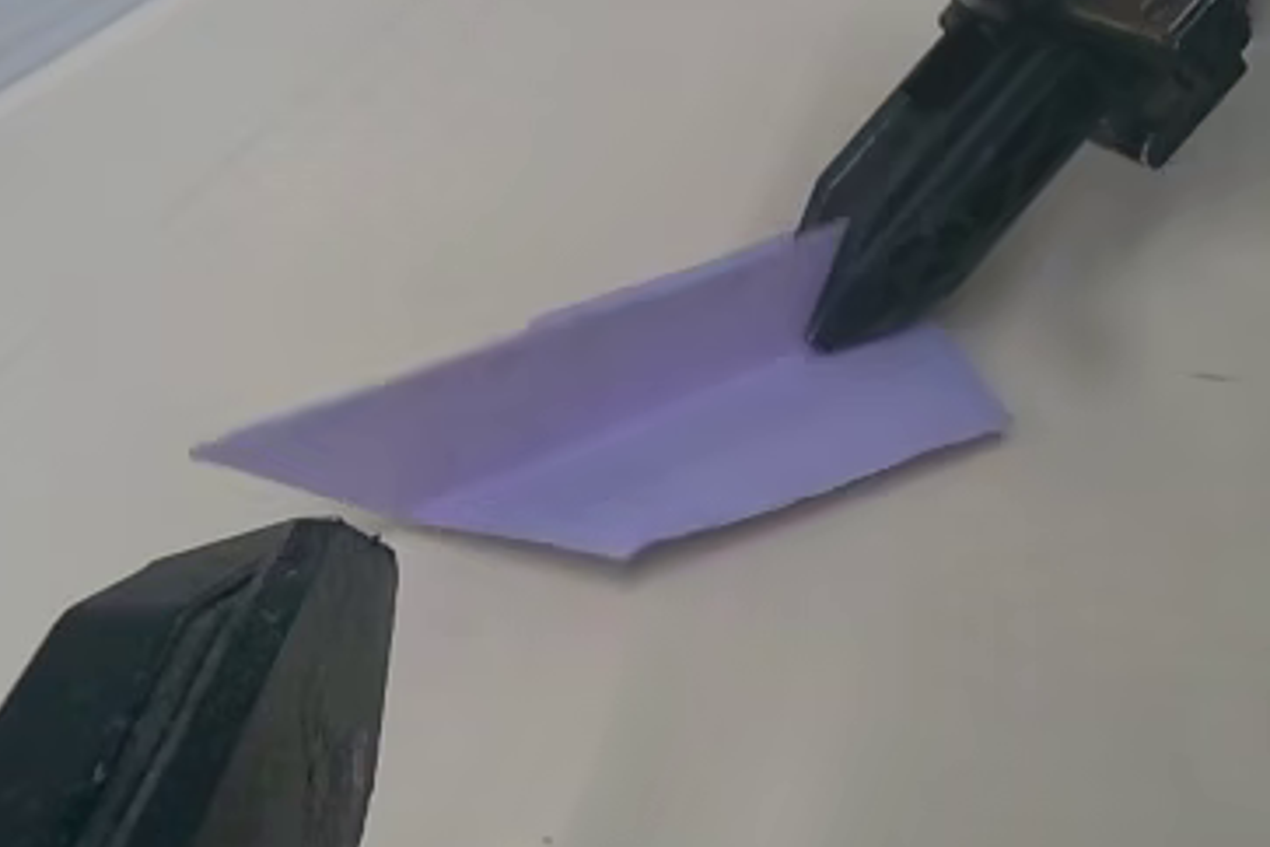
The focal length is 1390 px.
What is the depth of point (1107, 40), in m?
0.251
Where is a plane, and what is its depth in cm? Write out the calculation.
Position in the image: (621, 425)
Endpoints: (559, 313), (640, 552)
Span in the image = √((640 - 559)² + (552 - 313)²) = 252 px
True span ≈ 4.8 cm
Distance from the camera = focal length × true span / span in the image = 1390 × 4.8 / 252 = 26.5 cm
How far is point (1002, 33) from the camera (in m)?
0.265
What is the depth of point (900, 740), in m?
0.214
